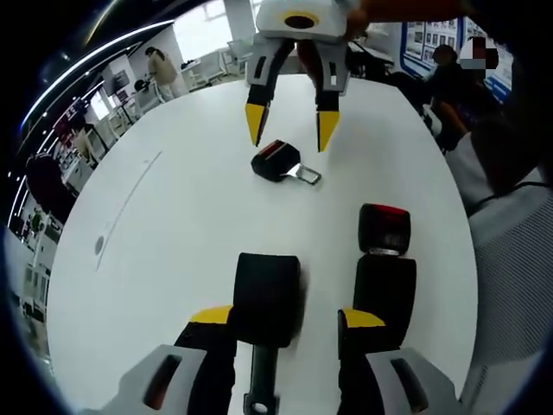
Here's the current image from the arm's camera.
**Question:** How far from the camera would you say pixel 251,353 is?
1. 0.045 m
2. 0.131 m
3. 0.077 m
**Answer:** 2

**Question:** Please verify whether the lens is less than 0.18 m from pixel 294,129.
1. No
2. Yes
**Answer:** 1

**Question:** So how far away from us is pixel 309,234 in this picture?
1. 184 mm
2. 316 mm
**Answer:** 1

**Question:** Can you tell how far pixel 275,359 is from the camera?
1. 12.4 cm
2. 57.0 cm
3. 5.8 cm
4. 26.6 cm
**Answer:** 1

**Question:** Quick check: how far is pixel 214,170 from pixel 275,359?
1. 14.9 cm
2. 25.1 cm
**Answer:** 2

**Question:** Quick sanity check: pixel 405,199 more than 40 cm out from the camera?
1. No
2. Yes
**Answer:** 1

